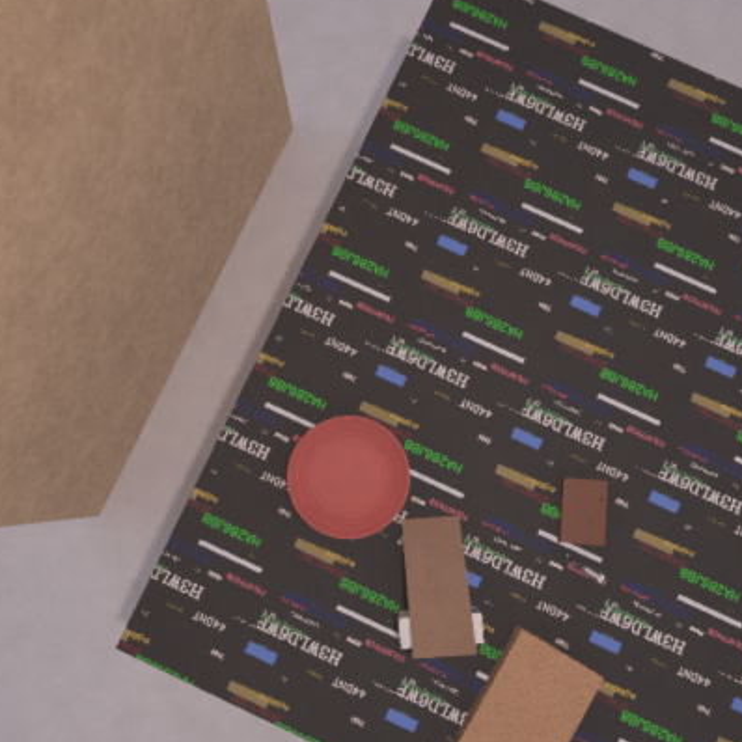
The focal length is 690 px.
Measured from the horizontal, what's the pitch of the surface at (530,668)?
Approximately 0 degrees

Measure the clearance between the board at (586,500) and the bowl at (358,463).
Approximately 19.6 cm

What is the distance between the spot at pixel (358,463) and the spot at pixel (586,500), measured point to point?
Approximately 29.2 cm

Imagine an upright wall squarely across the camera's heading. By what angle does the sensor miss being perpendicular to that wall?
Approximately 10 degrees

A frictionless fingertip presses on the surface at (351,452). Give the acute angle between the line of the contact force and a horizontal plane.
Approximately 87 degrees

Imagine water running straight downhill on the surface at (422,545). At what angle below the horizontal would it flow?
Approximately 24 degrees

